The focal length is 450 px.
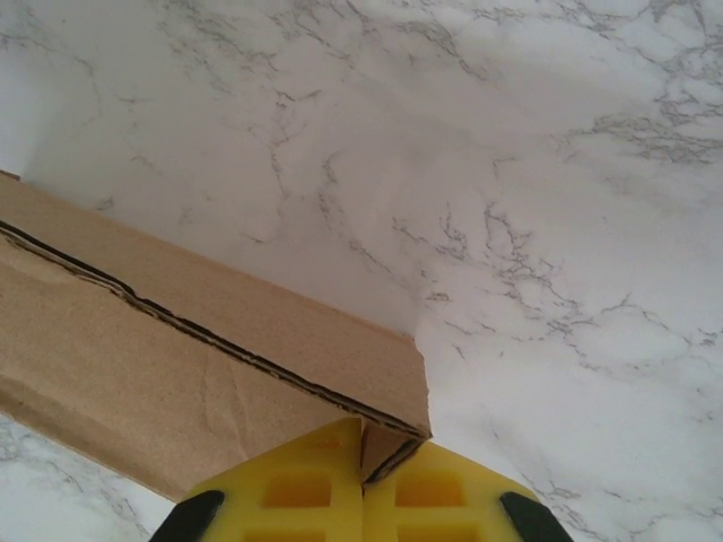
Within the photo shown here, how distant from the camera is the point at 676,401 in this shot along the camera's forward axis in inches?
9.66

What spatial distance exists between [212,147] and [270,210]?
0.057 meters

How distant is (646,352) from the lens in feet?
0.815

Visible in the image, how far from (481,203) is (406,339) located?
3.63 inches

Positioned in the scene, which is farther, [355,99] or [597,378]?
[355,99]

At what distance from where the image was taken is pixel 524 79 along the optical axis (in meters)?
0.264

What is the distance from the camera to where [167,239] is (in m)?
0.285

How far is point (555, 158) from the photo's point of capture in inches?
10.23

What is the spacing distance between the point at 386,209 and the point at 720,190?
0.188m

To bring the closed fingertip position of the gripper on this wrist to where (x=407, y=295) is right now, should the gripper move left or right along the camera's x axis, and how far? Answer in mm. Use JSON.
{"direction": "right", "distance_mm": 27}

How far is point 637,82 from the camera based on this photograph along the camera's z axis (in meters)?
0.256

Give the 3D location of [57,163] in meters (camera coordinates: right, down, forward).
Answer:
(-0.206, -0.076, 0.298)

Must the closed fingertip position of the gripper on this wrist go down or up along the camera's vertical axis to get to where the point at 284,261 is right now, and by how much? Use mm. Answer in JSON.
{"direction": "up", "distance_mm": 44}

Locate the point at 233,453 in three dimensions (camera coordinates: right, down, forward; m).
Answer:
(-0.054, 0.075, 0.185)

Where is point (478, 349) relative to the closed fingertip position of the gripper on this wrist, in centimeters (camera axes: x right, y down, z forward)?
(6.8, 0.8, 16.6)

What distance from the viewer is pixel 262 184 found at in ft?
0.919

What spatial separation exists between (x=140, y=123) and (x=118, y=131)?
0.66 inches

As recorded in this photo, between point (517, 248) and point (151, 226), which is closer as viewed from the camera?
point (517, 248)

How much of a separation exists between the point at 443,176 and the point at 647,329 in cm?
14.5

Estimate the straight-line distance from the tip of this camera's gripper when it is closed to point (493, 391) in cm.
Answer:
18.4

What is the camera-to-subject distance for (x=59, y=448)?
0.286m

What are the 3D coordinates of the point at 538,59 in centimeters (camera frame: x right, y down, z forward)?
(10.6, -12.9, 26.4)

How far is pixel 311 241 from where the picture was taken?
0.274 meters

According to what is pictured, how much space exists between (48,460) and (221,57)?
286mm
